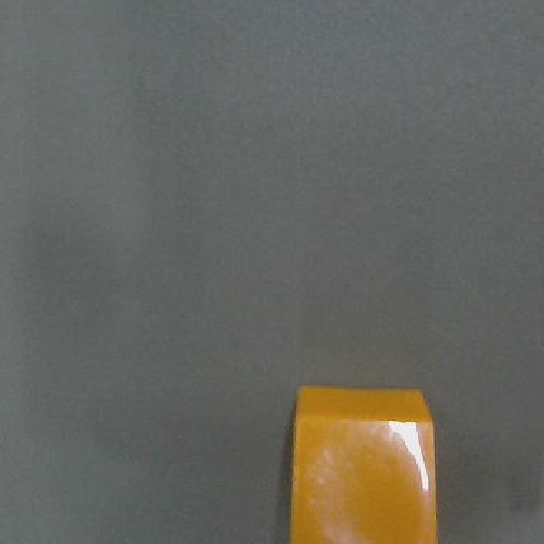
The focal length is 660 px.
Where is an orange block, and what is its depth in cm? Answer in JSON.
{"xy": [362, 485], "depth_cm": 14.2}
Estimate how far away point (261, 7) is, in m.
0.158
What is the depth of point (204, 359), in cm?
17.0
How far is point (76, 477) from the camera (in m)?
0.175
